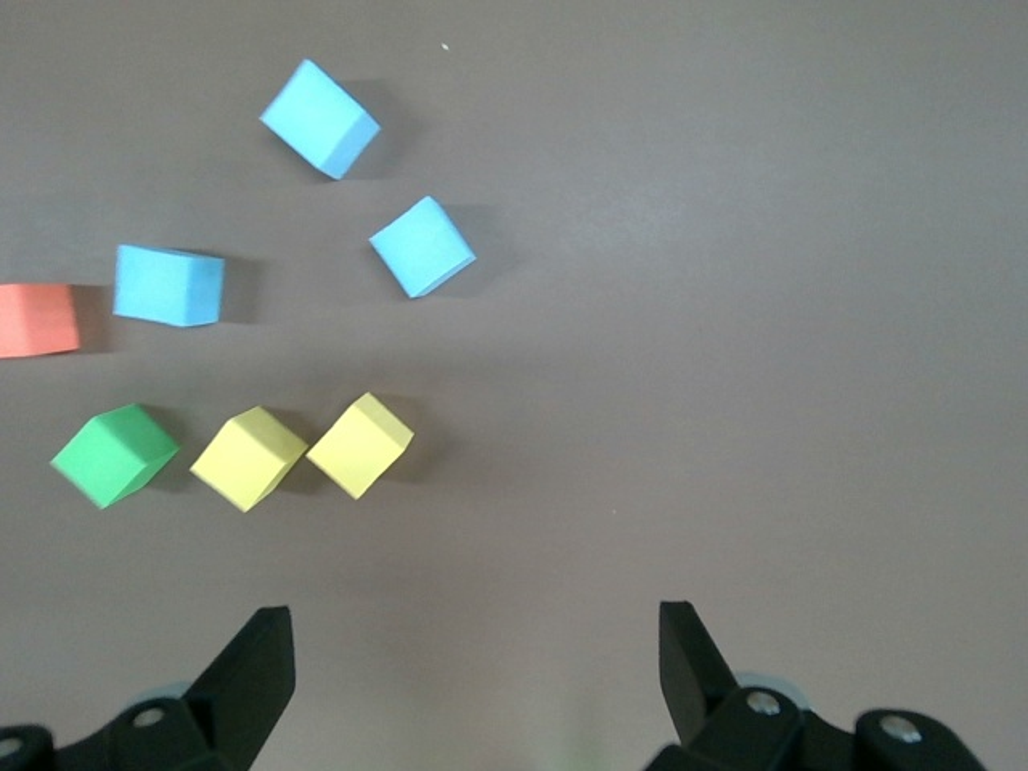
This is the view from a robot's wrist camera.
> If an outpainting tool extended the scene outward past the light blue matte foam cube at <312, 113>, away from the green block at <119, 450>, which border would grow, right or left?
right
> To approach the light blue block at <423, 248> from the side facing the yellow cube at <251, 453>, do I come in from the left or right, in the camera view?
left
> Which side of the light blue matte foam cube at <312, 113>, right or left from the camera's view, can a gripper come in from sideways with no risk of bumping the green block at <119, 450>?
right
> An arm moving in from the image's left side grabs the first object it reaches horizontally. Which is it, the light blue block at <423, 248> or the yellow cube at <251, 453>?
the yellow cube
